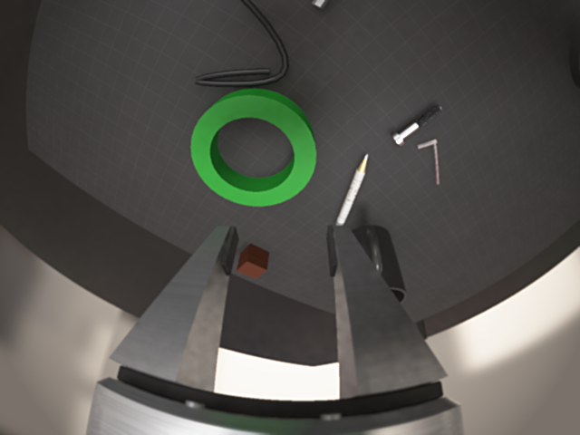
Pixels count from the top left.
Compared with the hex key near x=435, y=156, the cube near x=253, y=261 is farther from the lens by 0.098 m.
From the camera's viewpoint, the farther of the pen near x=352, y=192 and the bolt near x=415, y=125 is the pen.
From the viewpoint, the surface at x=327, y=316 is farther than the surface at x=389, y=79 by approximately 2.261 m.
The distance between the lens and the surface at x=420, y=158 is 0.208 m.
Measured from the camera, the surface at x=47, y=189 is 1.237 m away.
